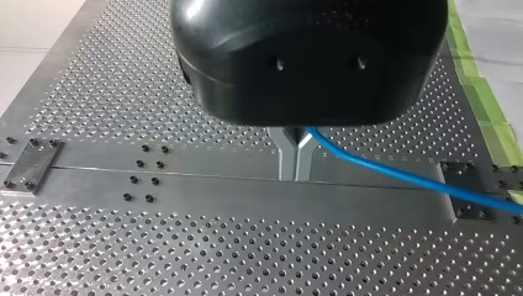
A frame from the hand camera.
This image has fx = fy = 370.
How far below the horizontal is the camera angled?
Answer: Roughly 49 deg.
